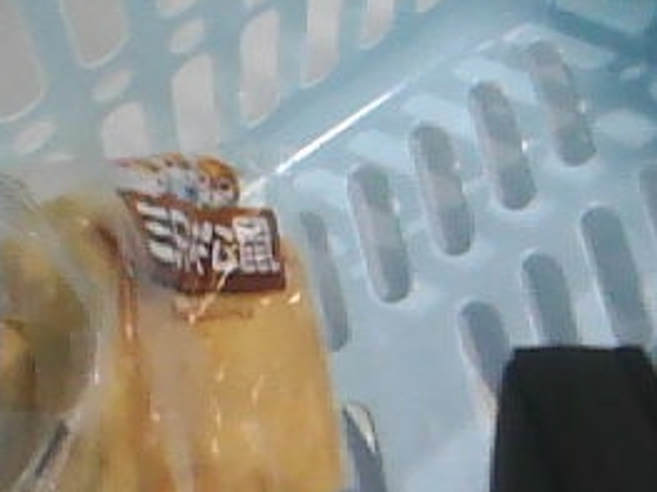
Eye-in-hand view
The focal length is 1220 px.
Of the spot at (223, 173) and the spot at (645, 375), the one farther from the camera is the spot at (223, 173).
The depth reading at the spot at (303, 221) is 13.2 inches.
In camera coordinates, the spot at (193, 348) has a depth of 10.0 inches.
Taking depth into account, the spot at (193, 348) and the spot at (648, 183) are 6.0 inches apart.
